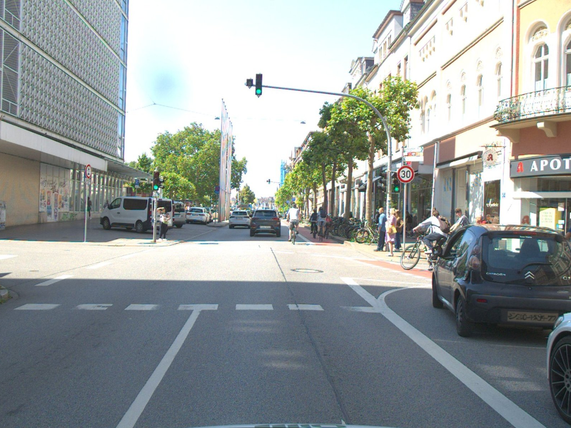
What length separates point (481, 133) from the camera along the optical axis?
1085 inches

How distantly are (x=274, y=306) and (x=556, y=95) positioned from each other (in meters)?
17.5

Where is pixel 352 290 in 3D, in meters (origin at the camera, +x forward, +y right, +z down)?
(11.44, 1.32, 1.45)

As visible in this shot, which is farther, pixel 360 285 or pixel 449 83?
pixel 449 83

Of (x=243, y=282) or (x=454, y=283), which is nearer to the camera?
(x=454, y=283)

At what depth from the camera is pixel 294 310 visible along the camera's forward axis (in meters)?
8.85

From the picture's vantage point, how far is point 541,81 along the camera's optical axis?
2312 cm

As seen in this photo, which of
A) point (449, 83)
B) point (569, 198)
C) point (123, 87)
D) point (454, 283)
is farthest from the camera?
point (123, 87)

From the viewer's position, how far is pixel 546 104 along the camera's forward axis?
2257 centimetres

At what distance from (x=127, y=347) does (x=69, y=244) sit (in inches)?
701

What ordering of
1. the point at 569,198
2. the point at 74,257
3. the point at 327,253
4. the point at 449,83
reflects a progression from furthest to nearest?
the point at 449,83, the point at 569,198, the point at 327,253, the point at 74,257

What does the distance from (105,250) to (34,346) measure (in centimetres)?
1444

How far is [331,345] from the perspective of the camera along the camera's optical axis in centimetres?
670

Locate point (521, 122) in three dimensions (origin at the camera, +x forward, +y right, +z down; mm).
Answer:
(22305, 9019, -3346)

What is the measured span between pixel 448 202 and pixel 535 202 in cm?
881

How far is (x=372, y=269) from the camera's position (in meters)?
15.9

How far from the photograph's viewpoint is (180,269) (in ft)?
47.2

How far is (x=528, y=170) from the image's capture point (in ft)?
76.0

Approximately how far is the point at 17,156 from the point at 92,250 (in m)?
14.5

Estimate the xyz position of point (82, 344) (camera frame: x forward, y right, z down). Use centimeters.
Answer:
(671, -238, 145)

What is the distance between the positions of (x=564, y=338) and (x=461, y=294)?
11.0ft

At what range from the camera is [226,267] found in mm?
15112
